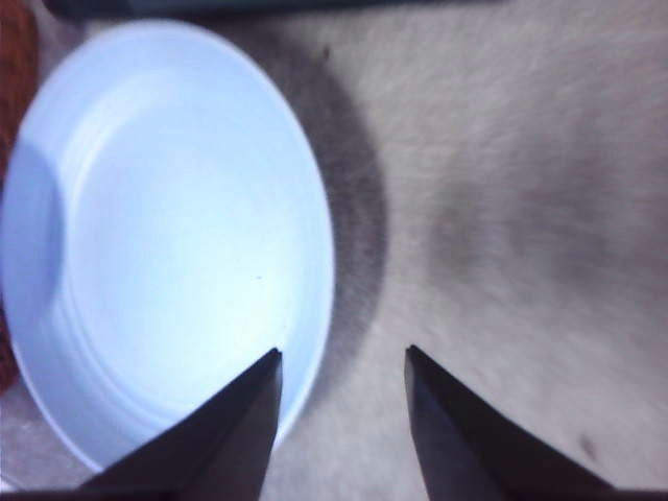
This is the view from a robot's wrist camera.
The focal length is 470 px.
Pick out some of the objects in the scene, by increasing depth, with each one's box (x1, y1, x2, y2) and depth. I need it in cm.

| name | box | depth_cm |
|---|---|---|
| white plate | [2, 21, 334, 471] | 22.8 |
| brown woven object | [0, 0, 38, 393] | 25.5 |

